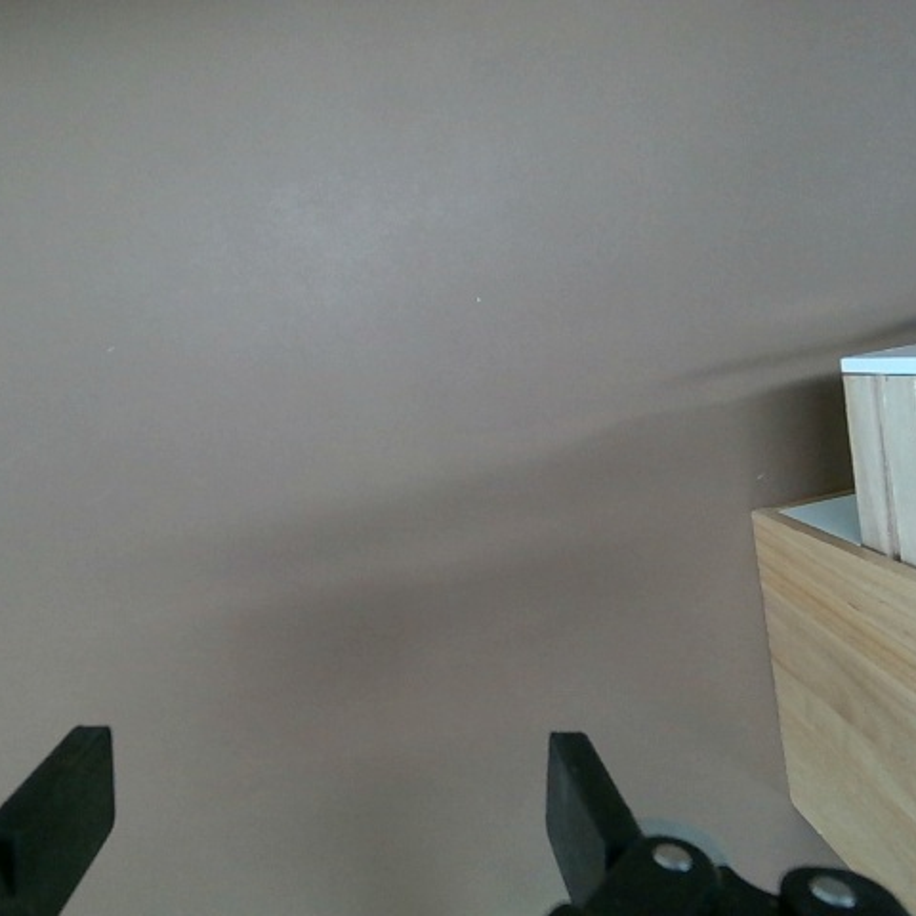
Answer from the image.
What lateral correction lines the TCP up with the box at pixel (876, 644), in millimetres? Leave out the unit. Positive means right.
310
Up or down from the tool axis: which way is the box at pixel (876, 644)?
down
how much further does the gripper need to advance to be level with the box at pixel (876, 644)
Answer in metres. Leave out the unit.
0.274
